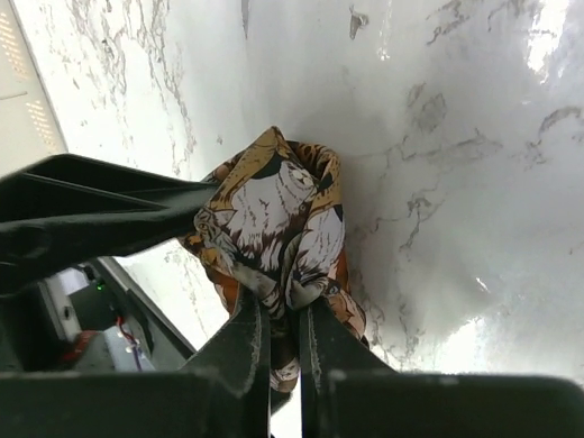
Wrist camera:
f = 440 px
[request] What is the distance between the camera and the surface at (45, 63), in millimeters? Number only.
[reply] 398
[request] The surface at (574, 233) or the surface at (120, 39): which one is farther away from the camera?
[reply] surface at (120, 39)
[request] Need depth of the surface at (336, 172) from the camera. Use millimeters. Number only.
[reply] 135
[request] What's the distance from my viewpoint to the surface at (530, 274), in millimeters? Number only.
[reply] 116
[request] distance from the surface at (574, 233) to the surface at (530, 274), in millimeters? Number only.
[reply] 18
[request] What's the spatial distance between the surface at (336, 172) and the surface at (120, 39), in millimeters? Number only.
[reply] 187
